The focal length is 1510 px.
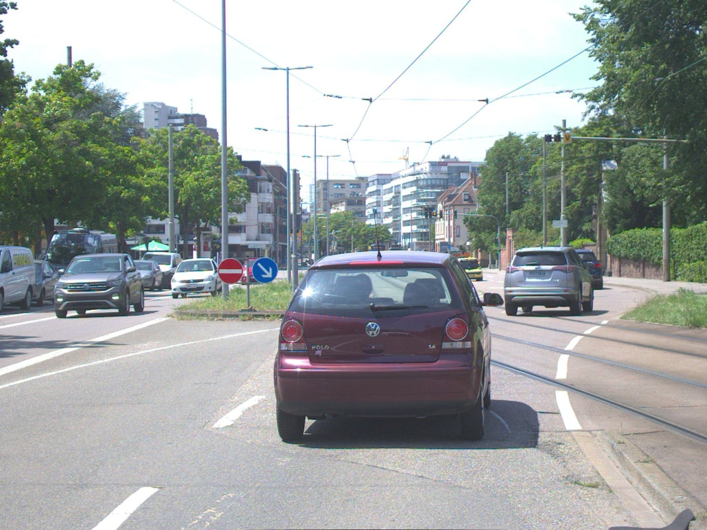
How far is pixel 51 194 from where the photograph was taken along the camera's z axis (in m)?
64.8

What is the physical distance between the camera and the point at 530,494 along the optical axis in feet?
30.9

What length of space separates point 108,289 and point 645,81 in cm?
1959

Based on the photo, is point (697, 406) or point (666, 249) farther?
point (666, 249)

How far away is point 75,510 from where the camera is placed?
28.9ft

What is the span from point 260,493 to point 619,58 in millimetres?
42449

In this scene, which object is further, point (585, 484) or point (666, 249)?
point (666, 249)

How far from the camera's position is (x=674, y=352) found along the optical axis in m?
22.0

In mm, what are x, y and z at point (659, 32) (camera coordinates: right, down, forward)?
(9720, -7326, 47975)

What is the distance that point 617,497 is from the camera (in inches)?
367

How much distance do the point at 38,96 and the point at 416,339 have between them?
4622 centimetres

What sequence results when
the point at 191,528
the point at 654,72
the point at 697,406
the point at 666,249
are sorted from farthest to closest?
the point at 666,249, the point at 654,72, the point at 697,406, the point at 191,528

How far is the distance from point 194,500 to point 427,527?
5.68 feet

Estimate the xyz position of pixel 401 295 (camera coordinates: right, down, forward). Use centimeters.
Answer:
(35, 22, 1102)

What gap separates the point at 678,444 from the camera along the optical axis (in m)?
11.3

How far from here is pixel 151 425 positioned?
42.6 ft

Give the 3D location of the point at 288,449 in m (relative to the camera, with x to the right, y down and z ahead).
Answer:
(-0.48, 1.38, 11.36)

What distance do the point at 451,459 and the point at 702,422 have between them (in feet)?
9.64

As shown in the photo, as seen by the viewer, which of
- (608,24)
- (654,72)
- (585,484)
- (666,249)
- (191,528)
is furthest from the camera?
(666,249)

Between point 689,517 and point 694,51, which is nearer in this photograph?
point 689,517

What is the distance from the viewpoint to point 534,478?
9987 mm

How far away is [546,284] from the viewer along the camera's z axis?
3515 cm

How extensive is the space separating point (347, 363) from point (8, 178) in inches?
1777
